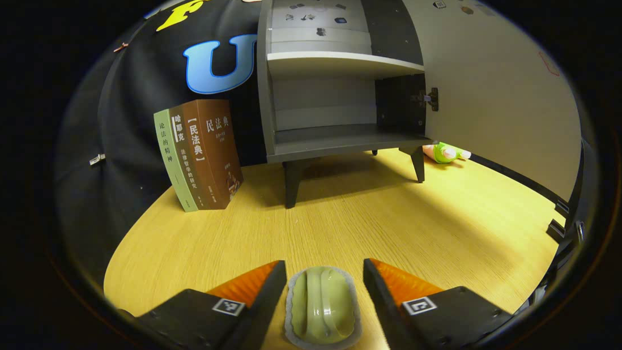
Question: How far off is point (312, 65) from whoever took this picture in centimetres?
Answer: 29.9 centimetres.

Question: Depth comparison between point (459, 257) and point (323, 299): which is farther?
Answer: Point (459, 257).

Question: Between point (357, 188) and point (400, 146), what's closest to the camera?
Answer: Point (400, 146).

